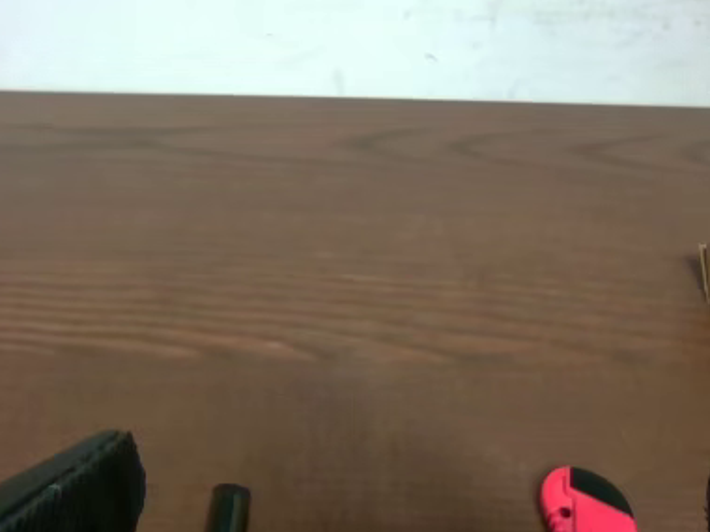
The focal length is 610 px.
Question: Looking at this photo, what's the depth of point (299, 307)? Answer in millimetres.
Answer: 359 mm

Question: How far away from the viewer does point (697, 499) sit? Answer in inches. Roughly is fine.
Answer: 10 in

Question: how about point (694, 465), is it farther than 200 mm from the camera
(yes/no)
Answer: yes

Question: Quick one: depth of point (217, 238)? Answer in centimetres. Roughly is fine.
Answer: 42 cm

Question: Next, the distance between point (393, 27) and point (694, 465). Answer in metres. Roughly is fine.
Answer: 0.43 m

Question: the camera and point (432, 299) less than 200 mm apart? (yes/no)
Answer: no

